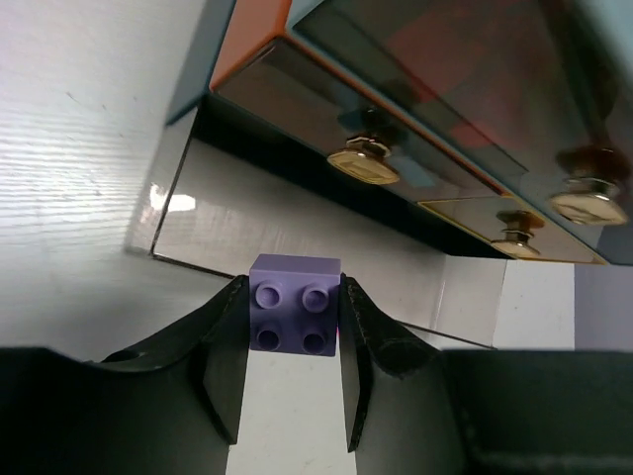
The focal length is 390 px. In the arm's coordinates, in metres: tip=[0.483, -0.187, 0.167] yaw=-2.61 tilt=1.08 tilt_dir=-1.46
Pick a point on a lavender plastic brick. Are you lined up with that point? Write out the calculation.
Lavender plastic brick: at (293, 287)
Spot straight below the gripper: (295, 284)
Gap right in the image ≈ -0.010 m
Gap up in the image ≈ 0.000 m
Image right, in the arm's axes = (cos(yaw), sin(yaw)) = (cos(-2.61), sin(-2.61)) = (-0.862, -0.507)
Image up, in the arm's axes = (-sin(yaw), cos(yaw)) = (0.507, -0.862)
Move = gap right * image right + gap up * image up = -0.010 * (-0.862, -0.507) + 0.000 * (0.507, -0.862) = (0.009, 0.005) m
Target = tip + move = (0.483, -0.187) + (0.009, 0.005) = (0.492, -0.182) m
Distance to move = sqrt(0.009^2 + 0.005^2) = 0.010 m
Lined up (within 0.02 m)? 0.010 < 0.02, so yes
